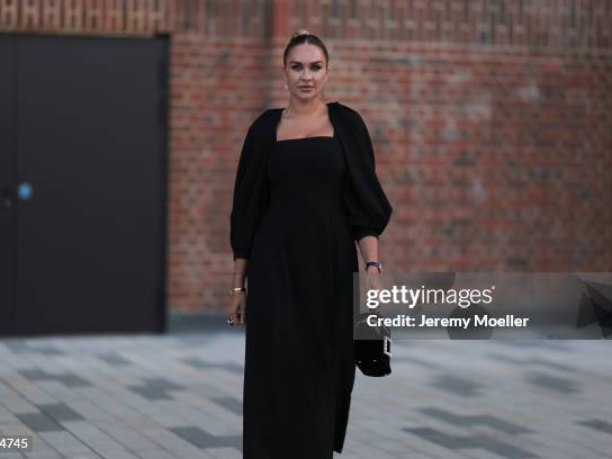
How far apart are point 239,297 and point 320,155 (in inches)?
27.6

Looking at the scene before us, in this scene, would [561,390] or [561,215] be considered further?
[561,215]

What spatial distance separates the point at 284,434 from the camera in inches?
226

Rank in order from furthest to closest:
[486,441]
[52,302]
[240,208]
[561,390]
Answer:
[52,302]
[561,390]
[486,441]
[240,208]

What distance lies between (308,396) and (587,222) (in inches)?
339

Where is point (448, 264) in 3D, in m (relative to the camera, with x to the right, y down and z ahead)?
(1.37, 0.34, 13.37)

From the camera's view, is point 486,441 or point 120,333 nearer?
point 486,441

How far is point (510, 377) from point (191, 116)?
4021 millimetres

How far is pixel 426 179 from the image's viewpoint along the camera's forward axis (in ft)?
43.5

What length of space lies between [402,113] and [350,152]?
7483 mm

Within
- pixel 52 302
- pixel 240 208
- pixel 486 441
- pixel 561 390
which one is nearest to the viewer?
pixel 240 208

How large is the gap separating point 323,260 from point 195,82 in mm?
7184

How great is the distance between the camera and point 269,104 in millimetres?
12849

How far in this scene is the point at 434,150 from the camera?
13.3m

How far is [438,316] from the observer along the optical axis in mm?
13553

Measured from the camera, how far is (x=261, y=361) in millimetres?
5768

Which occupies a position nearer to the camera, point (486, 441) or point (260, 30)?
point (486, 441)

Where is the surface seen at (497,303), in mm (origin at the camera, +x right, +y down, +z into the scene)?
(1921, 738, 13927)

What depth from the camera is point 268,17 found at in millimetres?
12880

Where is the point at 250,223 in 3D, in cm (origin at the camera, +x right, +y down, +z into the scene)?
(-23, -3, 581)

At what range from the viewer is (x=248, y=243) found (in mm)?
5826

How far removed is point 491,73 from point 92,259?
422cm

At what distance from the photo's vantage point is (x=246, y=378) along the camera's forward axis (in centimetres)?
584
